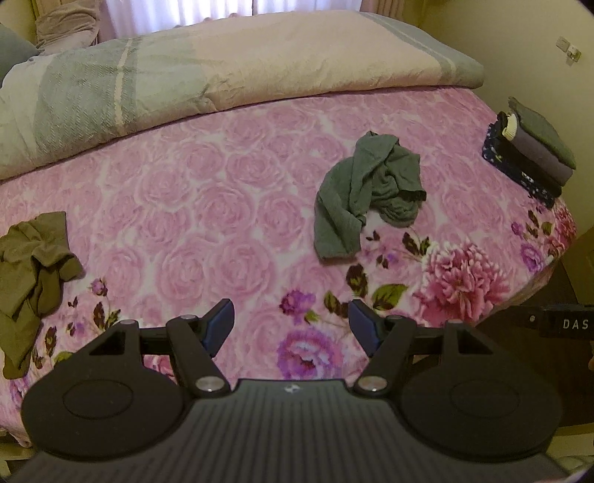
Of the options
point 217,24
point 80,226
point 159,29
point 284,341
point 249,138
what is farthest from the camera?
point 159,29

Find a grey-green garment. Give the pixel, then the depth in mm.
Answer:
[366,193], 530 mm

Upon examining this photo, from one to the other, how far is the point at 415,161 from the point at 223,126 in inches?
19.79

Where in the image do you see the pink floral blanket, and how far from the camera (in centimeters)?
(208, 208), 55.6 centimeters

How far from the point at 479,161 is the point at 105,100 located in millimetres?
1135

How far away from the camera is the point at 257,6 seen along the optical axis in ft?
4.051

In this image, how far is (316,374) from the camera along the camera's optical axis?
407mm

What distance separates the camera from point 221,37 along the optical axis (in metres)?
0.775

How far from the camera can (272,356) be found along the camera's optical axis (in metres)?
0.418

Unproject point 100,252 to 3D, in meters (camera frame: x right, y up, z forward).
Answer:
(-0.406, -0.029, 0.487)

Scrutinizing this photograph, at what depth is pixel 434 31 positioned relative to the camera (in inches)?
59.92

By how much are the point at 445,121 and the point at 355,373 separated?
83.2 cm

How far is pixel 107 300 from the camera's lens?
43.6cm

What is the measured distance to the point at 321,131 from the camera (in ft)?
2.290

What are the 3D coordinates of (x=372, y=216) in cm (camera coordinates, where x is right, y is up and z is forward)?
(17.2, 4.6, 56.5)

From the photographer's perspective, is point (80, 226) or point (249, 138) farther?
point (249, 138)

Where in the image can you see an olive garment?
(33, 275)

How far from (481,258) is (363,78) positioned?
639 millimetres

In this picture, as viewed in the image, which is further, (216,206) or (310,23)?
(310,23)

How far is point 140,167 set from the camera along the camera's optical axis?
0.608 m
